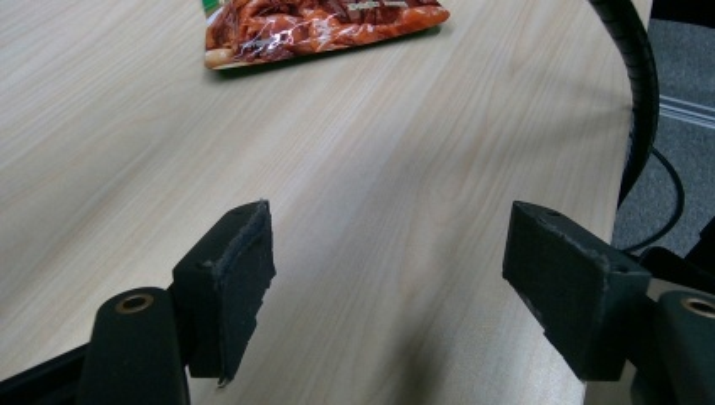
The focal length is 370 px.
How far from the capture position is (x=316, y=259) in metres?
0.158

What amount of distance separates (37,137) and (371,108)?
0.192 m

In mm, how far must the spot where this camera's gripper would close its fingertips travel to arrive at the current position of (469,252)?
59

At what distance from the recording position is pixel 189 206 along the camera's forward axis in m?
0.176

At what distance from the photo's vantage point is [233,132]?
0.202 meters

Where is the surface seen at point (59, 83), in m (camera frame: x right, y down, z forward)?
(-0.193, -0.077, 0.235)

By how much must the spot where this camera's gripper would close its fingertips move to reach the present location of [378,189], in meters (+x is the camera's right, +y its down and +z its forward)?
(0.000, -0.014, 0.063)

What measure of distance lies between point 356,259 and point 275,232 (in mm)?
39

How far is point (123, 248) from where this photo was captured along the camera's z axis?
165 millimetres

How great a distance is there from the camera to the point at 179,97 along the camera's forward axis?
0.725ft

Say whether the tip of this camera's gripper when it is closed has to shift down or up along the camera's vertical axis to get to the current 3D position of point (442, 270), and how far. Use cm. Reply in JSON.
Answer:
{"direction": "down", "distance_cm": 2.1}

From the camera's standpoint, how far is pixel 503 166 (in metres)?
0.180

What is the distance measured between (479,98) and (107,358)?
204 millimetres

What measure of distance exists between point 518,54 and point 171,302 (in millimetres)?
237

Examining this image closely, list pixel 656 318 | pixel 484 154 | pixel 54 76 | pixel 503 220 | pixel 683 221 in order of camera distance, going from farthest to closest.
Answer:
pixel 683 221
pixel 54 76
pixel 484 154
pixel 503 220
pixel 656 318

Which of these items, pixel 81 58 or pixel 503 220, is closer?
pixel 503 220

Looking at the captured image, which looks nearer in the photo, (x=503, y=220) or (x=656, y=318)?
(x=656, y=318)

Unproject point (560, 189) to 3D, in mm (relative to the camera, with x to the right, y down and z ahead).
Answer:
(95, -6, 171)

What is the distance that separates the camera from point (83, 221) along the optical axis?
0.175 m

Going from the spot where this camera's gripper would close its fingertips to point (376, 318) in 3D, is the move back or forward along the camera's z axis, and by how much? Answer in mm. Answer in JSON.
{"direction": "forward", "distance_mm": 29}

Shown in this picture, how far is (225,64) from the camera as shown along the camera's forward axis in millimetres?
223

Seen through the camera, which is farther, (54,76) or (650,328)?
(54,76)

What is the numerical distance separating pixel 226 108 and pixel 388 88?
0.095 metres

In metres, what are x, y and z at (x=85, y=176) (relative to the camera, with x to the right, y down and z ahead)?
(-0.143, -0.014, 0.190)

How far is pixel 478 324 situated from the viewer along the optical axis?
13.9 centimetres

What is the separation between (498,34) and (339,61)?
10.6cm

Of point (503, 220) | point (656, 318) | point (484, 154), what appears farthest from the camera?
point (484, 154)
